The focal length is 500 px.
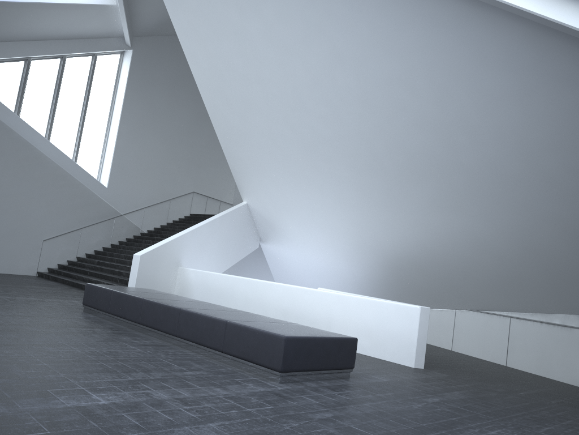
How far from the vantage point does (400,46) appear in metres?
8.64

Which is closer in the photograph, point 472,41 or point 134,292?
point 472,41

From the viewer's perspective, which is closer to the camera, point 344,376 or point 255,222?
point 344,376

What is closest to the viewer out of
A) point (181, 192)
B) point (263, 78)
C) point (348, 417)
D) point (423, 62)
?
point (348, 417)

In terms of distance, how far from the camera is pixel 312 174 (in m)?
13.7

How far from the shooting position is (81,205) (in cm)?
1916

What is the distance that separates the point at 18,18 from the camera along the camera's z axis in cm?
1546

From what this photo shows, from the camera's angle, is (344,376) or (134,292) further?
(134,292)

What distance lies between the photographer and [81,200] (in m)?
19.2

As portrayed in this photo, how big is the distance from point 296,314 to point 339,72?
207 inches

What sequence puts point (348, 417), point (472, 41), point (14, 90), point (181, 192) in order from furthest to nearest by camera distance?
point (181, 192)
point (14, 90)
point (472, 41)
point (348, 417)

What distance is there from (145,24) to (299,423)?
19376mm

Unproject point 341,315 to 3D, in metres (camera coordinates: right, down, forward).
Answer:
(1.07, 2.00, 10.24)

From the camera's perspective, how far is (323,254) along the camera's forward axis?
1671 cm

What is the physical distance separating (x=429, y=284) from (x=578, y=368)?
4.10 metres

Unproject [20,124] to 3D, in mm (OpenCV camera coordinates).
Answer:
(-9051, -3124, 16844)

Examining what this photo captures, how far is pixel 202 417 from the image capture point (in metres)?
4.32

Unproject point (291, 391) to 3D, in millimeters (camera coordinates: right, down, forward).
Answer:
(23, 1991, 5743)

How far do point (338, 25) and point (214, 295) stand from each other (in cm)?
748

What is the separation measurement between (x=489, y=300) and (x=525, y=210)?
3341 millimetres

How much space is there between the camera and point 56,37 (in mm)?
17614

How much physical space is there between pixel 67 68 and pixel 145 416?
59.0ft

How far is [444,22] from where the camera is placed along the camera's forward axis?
25.3 ft
